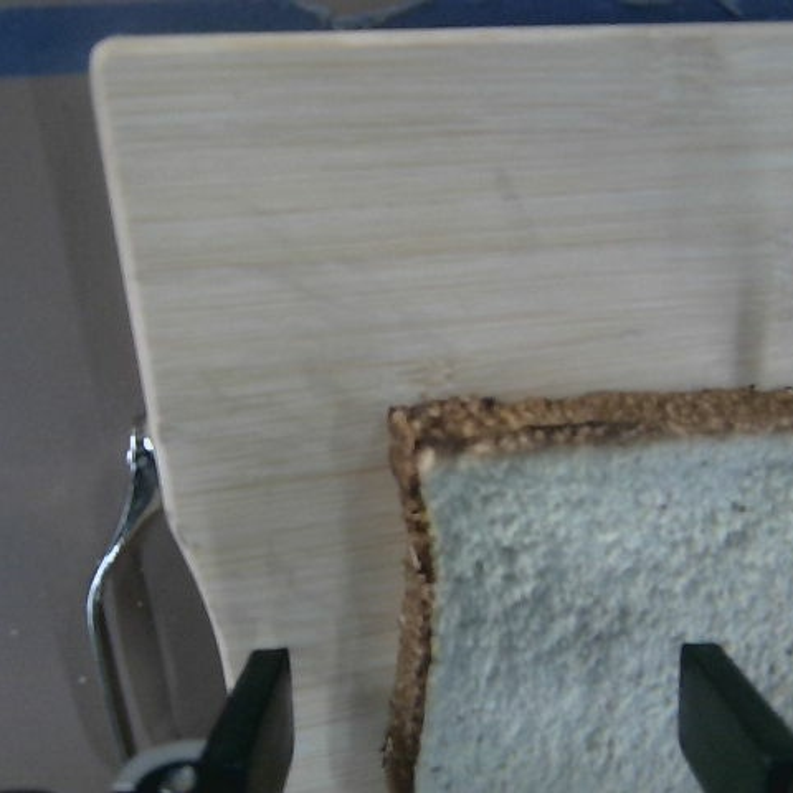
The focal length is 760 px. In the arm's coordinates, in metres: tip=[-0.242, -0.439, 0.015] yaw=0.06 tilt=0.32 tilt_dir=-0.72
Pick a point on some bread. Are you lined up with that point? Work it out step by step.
Bread: pixel (636, 613)
Spot straight below the gripper: (482, 678)
Offset right in the image ≈ 0.030 m
Offset up in the image ≈ 0.015 m
Image right, in the arm's axes = (cos(yaw), sin(yaw)) = (cos(0.06), sin(0.06)) = (0.998, 0.060)
Image up, in the arm's axes = (-sin(yaw), cos(yaw)) = (-0.060, 0.998)
Move = offset right · image right + offset up · image up = 0.030 · (0.998, 0.060) + 0.015 · (-0.060, 0.998) = (0.029, 0.017) m
New position = tip + move = (-0.242, -0.439) + (0.029, 0.017) = (-0.213, -0.422) m
Distance to move = √(0.029² + 0.017²) = 0.034 m
Lined up (within 0.02 m)? 0.034 ≥ 0.02, so no
